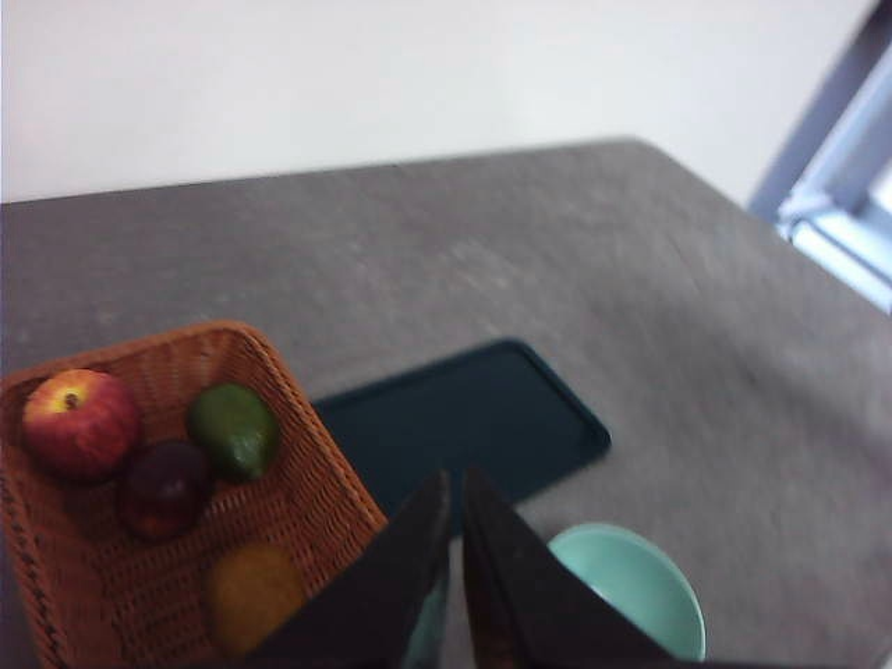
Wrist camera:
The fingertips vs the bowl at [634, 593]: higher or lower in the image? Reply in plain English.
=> In the image, the fingertips appear higher than the bowl at [634, 593].
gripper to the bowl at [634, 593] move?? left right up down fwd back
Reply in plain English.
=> 13.2 centimeters to the right, 27.5 centimeters down and 27.2 centimeters forward to reach the bowl at [634, 593].
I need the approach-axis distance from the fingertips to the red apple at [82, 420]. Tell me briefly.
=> Still 26.0 centimeters.
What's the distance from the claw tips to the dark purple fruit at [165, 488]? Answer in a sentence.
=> I estimate 34.1 centimeters.
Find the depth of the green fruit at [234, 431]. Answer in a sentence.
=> That's 44.9 centimeters.
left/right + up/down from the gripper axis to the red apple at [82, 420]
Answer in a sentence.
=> The sideways and vertical offset from the gripper's axis to the red apple at [82, 420] is 24.2 centimeters to the left and 12.4 centimeters down.
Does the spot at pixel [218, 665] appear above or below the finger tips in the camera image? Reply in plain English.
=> In the camera image, the spot at pixel [218, 665] is below the finger tips.
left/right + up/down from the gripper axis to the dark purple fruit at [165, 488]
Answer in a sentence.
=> The sideways and vertical offset from the gripper's axis to the dark purple fruit at [165, 488] is 18.5 centimeters to the left and 16.1 centimeters down.
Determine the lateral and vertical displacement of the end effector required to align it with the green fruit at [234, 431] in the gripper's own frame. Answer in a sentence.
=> The sideways and vertical offset from the gripper's axis to the green fruit at [234, 431] is 15.8 centimeters to the left and 15.0 centimeters down.
